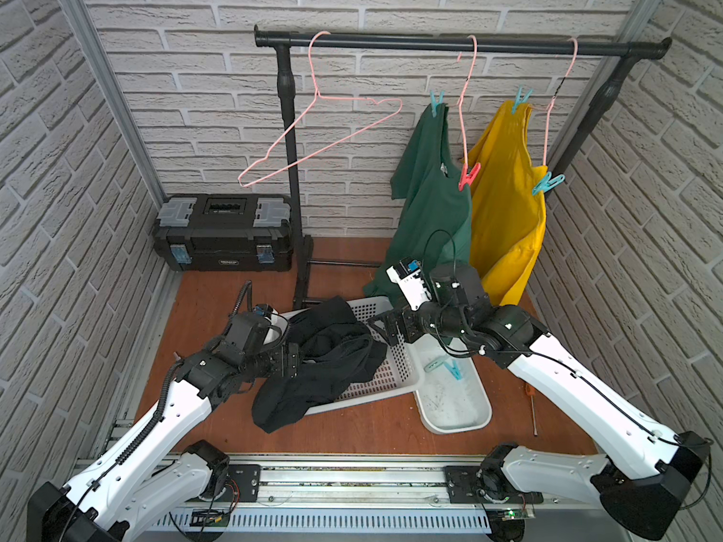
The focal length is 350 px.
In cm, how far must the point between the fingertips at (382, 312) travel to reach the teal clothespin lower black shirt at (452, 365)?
34.8
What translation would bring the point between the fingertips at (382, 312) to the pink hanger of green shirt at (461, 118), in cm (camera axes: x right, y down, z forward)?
12.1, -35.6, -10.9
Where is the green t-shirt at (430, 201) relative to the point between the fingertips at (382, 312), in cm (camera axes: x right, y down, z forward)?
10.1, -23.2, 0.7
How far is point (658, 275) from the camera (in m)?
0.702
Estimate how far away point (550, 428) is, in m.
0.841
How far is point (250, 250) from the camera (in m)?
1.031
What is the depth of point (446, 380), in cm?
91.2
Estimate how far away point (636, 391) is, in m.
0.753
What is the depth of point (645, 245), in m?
0.733
